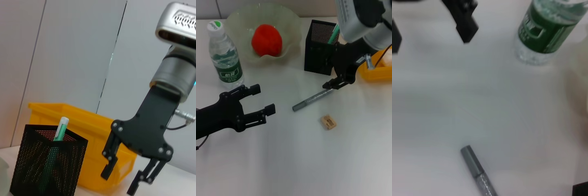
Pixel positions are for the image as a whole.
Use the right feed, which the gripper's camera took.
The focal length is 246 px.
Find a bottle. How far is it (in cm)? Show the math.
Position in the image: (547, 28)
Opposite edges: (527, 9), (565, 38)
Size in pixels = √((565 − 527)² + (38 − 9)²) = 48 px
Physical size ≈ 5.6 cm
Depth = focal length × physical size ÷ size in pixels = 246 × 5.6 ÷ 48 = 28.7 cm
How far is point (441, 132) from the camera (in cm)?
28.1
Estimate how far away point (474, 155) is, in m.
0.26
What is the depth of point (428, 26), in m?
0.35
